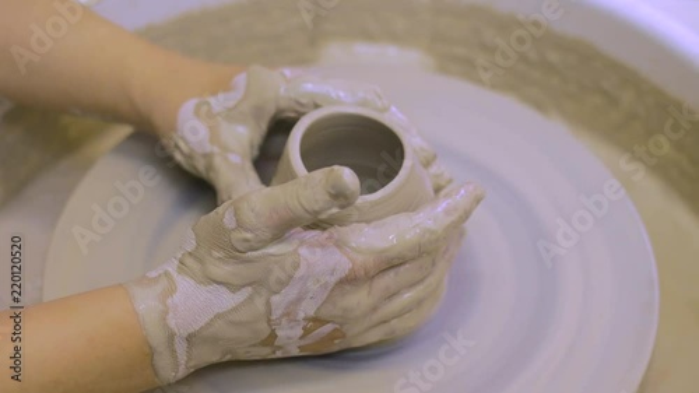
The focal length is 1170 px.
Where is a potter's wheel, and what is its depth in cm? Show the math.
Location: (485, 280)
Opposite edges: (58, 230), (653, 276)
Size in the image = sqrt((653 - 58)**2 + (276 - 230)**2) = 597 px
Actual size ~ 31.3 cm
Distance = focal length * actual size / size in the image = 1170 * 31.3 / 597 = 61.3 cm
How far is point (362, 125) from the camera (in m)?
0.598
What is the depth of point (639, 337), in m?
0.586
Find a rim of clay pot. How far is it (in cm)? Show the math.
Location: (358, 112)
Opposite edges: (294, 126), (414, 161)
Size in the image = sqrt((414 - 294)**2 + (161 - 126)**2) = 125 px
Actual size ~ 6.2 cm
Distance = focal length * actual size / size in the image = 1170 * 6.2 / 125 = 58.0 cm
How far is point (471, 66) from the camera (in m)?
0.785
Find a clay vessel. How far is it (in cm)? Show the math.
Location: (361, 157)
Opposite edges: (292, 129), (432, 197)
Size in the image = sqrt((432 - 292)**2 + (197 - 129)**2) = 156 px
Actual size ~ 7.9 cm
Distance = focal length * actual size / size in the image = 1170 * 7.9 / 156 = 59.2 cm
